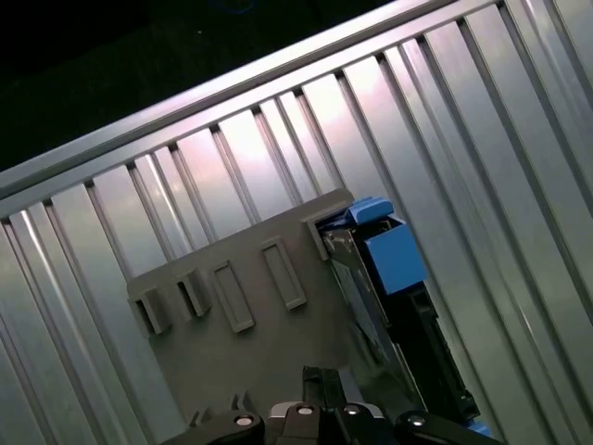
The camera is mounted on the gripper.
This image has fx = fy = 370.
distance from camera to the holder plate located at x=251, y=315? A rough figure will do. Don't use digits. Thirty centimetres.
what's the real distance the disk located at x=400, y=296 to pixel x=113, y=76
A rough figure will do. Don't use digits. One hundred twenty-four centimetres.
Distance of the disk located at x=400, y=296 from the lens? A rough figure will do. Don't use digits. Sixteen centimetres.
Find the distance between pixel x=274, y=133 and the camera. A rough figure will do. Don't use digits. Thirty-two centimetres.
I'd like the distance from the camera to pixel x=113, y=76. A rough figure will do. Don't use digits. One hundred twelve centimetres.
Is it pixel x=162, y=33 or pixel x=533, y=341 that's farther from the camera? Pixel x=162, y=33.
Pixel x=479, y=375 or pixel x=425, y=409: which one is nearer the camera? Pixel x=425, y=409.
